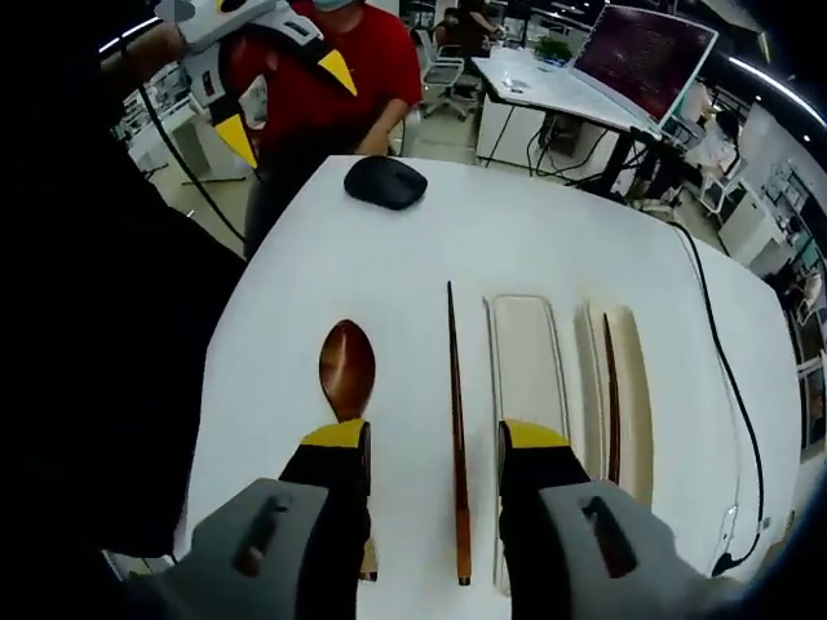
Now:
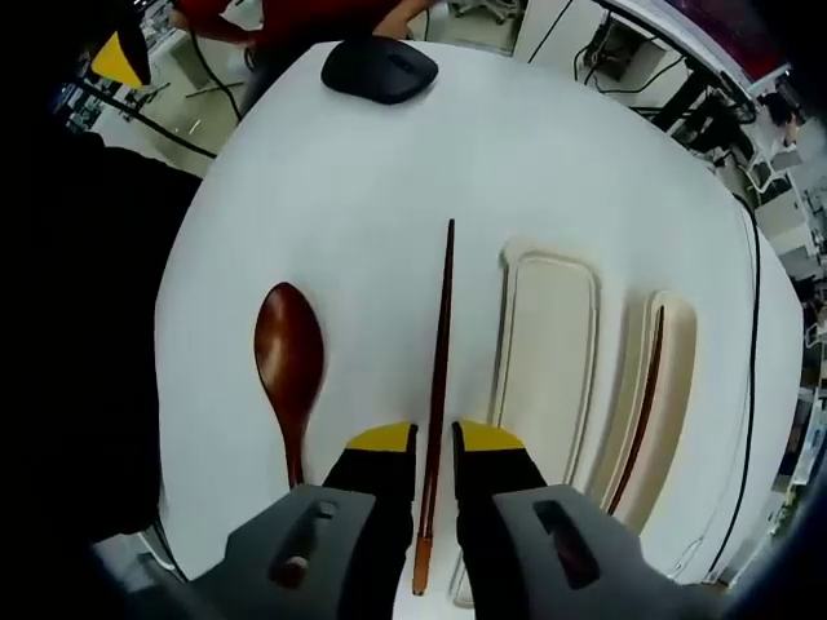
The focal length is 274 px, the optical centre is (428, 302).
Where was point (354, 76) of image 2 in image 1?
[371, 189]
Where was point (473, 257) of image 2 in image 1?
[465, 305]
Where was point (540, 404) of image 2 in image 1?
[528, 393]
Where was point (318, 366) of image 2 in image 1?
[371, 379]
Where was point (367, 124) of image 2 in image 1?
[383, 223]
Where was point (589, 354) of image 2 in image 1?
[556, 356]
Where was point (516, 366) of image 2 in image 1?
[504, 368]
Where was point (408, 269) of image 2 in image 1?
[425, 315]
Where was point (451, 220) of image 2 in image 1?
[449, 281]
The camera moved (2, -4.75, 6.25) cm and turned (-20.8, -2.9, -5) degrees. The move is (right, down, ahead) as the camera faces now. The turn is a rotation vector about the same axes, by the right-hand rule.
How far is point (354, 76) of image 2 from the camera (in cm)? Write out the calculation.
Same point in image 1: (371, 189)
Lens distortion: too large to triangulate
Estimated depth ≈ 14.2 cm
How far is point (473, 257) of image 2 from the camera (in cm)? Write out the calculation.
Same point in image 1: (465, 305)
Lens distortion: small
Without the rotation = (465, 305) rotated by (20.8, 2.9, 5) degrees = (486, 205)
Shift in y = 205 − 257 = -52 px
Pixels from centre = 205 − 302 = -97 px
Depth = (focal length × move down − pixels from centre × move ahead) ÷ shift = (274 × (-4.75) − (-97) × 6.25) ÷ (-52) = (-1301.5 − (-606.25)) ÷ (-52) = -695.25 ÷ (-52) = 13.4 cm
